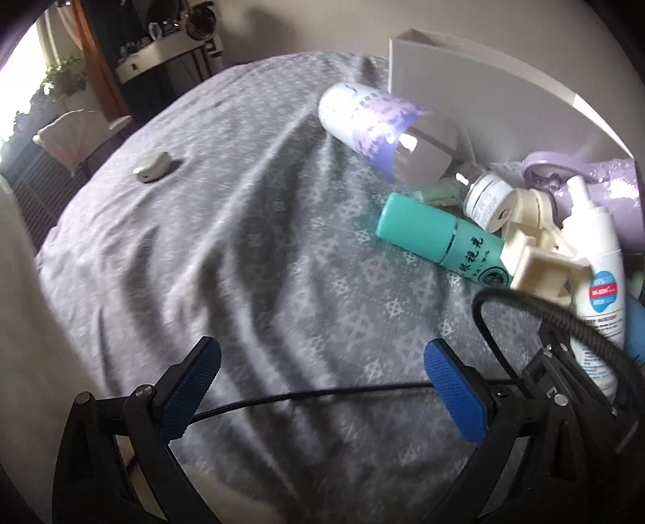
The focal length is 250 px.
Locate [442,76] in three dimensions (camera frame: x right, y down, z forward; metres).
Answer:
(0.106, -0.162, 0.144)

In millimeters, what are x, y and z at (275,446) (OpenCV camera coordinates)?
(-21, 91, 102)

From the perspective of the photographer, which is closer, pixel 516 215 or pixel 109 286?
pixel 516 215

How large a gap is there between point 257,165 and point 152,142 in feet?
0.85

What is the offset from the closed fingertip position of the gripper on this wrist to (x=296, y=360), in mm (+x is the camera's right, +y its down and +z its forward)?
(-11, 15, -5)

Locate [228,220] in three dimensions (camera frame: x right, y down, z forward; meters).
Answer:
(-0.069, -0.037, 0.183)

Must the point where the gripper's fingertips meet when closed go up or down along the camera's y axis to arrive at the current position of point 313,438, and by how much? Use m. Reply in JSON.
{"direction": "down", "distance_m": 0.051}

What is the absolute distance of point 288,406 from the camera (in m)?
0.11

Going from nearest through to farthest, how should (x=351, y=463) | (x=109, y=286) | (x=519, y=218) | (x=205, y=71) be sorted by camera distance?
(x=351, y=463), (x=519, y=218), (x=109, y=286), (x=205, y=71)

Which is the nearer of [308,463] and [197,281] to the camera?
[308,463]

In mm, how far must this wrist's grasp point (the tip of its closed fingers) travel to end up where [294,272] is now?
42

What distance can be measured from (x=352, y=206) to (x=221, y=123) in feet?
0.80

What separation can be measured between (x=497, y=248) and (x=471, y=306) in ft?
0.13

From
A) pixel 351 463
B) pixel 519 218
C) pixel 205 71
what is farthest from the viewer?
pixel 205 71

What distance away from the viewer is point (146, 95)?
1027 millimetres

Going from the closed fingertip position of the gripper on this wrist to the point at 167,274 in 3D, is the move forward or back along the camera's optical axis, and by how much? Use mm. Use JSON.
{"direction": "forward", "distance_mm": 31}

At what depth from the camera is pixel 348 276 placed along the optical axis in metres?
0.15

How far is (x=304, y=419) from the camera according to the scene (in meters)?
0.11

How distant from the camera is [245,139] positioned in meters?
0.25

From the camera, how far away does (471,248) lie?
0.425 feet

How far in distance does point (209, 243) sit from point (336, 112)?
15.0 centimetres

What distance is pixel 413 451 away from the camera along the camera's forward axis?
9.4cm

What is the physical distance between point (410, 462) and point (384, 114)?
8.59 inches

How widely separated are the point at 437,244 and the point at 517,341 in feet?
0.28

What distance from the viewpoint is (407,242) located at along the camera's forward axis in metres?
0.15

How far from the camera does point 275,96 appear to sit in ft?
1.02

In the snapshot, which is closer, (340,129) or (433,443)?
(433,443)
